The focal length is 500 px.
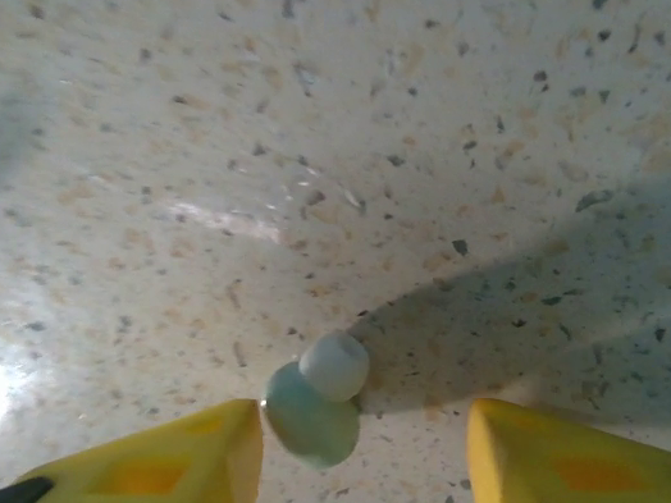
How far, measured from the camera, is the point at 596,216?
0.241ft

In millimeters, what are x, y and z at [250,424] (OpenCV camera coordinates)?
(-14, 30, 87)

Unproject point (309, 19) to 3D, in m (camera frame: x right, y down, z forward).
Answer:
(-0.004, -0.035, 0.075)

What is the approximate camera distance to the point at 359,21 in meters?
0.073

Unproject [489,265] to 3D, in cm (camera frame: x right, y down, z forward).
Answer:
(2.5, 0.2, 8.2)

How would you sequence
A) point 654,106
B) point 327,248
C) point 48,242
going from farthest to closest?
point 48,242
point 327,248
point 654,106

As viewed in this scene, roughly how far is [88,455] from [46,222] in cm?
5.6

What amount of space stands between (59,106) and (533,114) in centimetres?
8.4

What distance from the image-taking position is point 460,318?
87mm

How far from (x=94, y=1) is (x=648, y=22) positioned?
85mm

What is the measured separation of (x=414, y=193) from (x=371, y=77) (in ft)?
0.064

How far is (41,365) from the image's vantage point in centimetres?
12.8

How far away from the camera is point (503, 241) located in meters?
0.079

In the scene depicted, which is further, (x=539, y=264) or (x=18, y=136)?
(x=18, y=136)

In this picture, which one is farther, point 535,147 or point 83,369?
point 83,369

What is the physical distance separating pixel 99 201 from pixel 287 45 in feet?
0.168

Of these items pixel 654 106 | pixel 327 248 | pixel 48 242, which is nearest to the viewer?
pixel 654 106

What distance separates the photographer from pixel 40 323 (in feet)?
0.398

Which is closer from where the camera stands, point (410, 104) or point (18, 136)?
point (410, 104)

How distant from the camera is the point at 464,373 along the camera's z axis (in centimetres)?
9.2

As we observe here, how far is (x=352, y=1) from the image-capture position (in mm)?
72

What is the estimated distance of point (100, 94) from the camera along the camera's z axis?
91 millimetres
